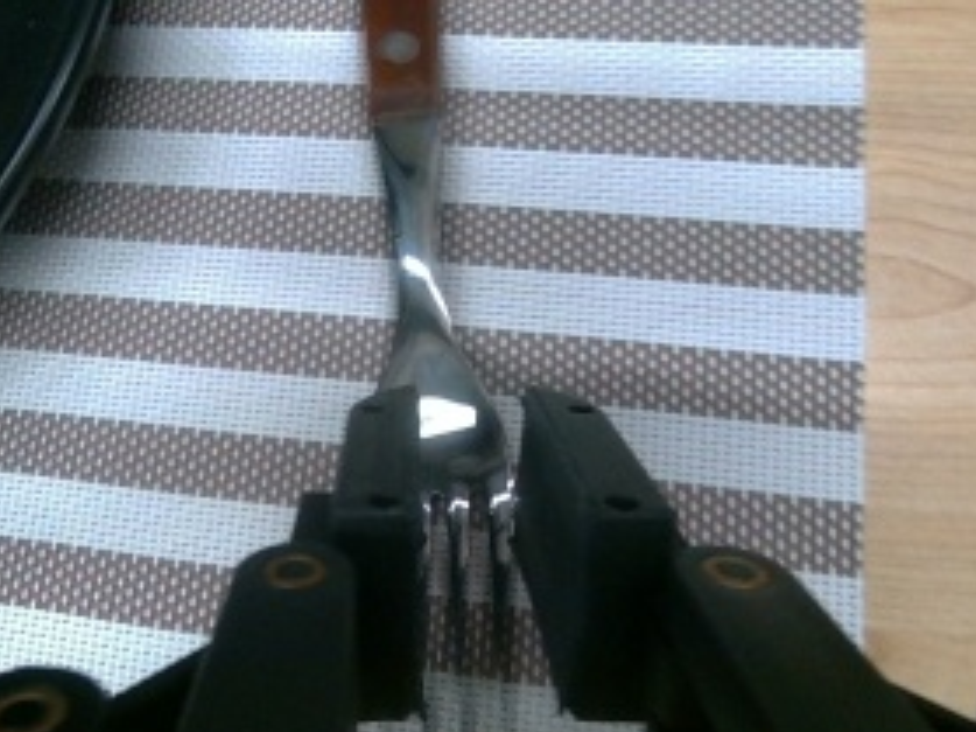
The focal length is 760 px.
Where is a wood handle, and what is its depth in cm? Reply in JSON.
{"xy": [404, 54], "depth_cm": 13.7}
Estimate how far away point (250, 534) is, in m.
0.128
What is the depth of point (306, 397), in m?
0.132
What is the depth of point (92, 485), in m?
0.134
